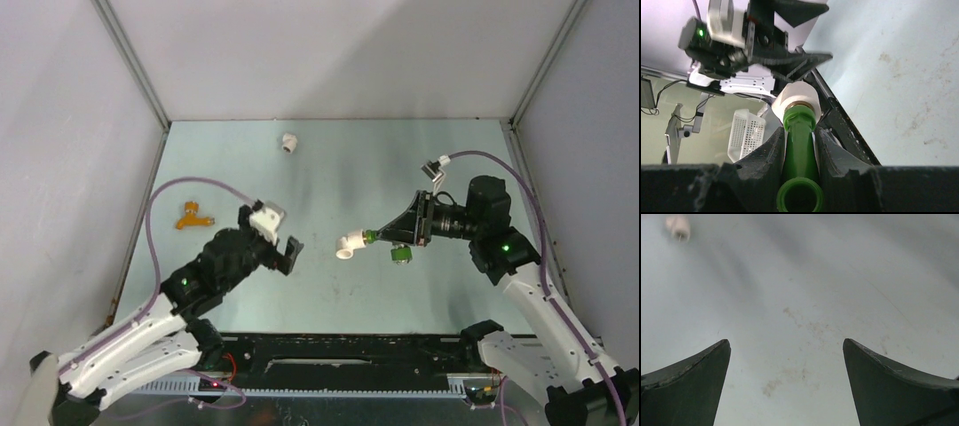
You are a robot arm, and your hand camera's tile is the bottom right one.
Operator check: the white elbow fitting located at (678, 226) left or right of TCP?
Left
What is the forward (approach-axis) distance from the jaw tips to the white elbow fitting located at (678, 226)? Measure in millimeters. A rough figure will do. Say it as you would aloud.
Three hundred forty-nine millimetres
